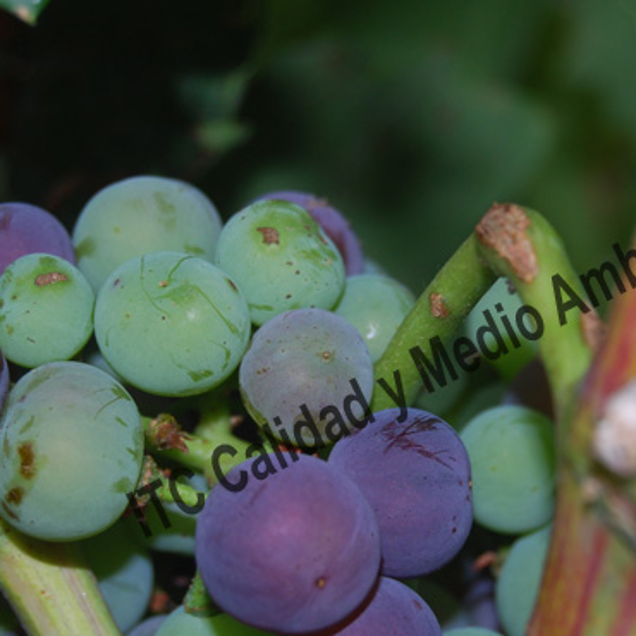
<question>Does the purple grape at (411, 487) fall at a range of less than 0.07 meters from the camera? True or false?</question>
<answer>false</answer>
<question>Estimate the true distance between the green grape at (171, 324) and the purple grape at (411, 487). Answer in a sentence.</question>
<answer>That's roughly 0.024 meters.</answer>
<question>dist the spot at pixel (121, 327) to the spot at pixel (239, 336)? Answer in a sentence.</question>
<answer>They're about 0.010 meters apart.</answer>
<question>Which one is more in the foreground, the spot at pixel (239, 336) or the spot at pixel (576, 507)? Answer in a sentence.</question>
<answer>That would be the spot at pixel (576, 507).</answer>
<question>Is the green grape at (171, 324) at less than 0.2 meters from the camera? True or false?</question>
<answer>true</answer>
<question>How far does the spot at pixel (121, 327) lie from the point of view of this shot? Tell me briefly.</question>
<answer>Around 0.128 meters.</answer>
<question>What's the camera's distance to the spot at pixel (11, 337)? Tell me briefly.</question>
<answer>Approximately 0.131 meters.</answer>
